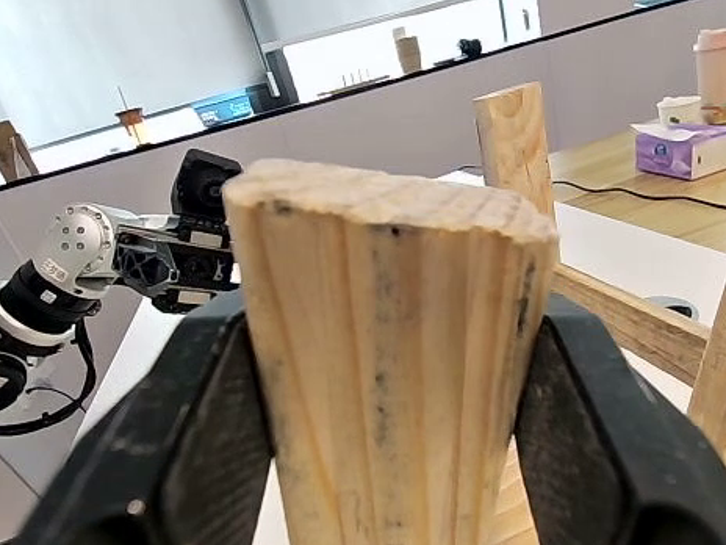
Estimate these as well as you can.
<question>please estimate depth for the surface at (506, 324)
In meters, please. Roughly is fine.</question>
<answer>Roughly 0.07 m.</answer>
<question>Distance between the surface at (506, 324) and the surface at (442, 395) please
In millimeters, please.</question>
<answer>15 mm or so.</answer>
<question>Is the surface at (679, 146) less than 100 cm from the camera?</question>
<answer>yes</answer>
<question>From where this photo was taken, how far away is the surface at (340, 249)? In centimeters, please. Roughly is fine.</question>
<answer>The depth is 6 cm.</answer>
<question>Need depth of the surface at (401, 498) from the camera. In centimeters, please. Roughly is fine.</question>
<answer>8 cm.</answer>
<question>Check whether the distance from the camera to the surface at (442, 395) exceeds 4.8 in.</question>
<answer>no</answer>
